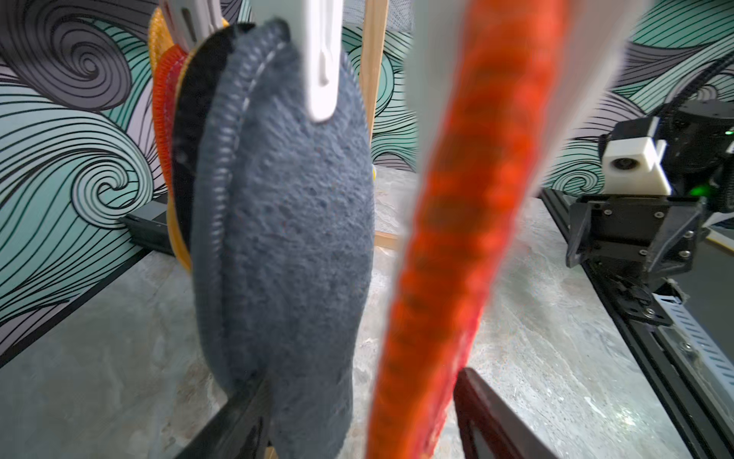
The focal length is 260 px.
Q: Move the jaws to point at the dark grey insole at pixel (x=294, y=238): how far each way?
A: 2.2 centimetres to the left, 4.9 centimetres up
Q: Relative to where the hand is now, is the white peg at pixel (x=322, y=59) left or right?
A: Left
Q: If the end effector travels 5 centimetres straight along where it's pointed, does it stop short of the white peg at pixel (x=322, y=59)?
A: No
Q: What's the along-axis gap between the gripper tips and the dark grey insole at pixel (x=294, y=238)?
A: 1.1 centimetres
